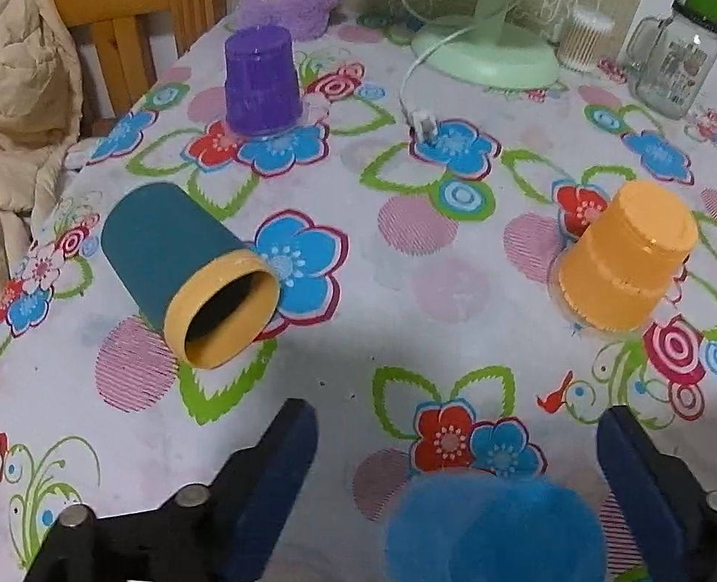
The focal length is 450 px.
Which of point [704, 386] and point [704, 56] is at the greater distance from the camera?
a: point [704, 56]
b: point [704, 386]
a
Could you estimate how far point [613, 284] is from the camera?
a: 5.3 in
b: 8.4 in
b
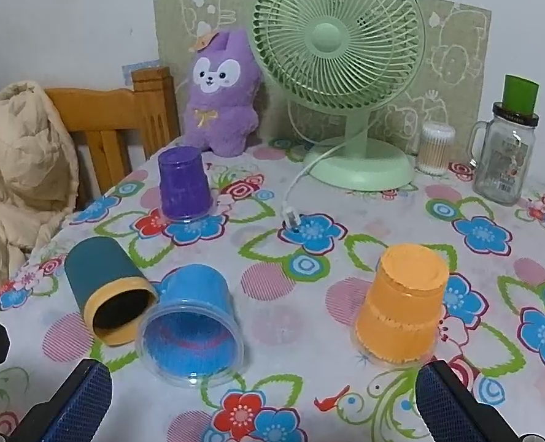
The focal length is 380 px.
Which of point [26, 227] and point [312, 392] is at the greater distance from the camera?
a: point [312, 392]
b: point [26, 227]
b
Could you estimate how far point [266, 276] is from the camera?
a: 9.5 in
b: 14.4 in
b
